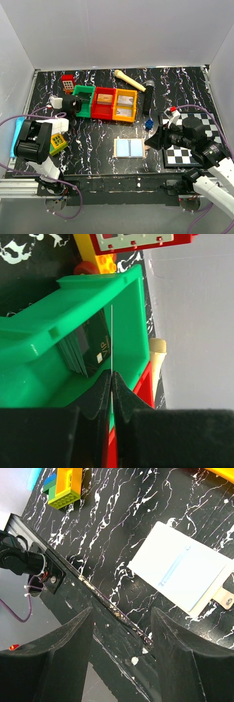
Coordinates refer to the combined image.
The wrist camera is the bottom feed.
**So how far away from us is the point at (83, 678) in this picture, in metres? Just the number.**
0.113

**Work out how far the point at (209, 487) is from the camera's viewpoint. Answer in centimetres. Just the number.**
30.8

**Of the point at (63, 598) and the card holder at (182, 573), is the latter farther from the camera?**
No.

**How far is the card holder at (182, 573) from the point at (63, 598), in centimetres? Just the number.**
31.1

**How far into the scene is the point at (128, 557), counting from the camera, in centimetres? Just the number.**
38.9

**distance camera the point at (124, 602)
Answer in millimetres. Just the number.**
381

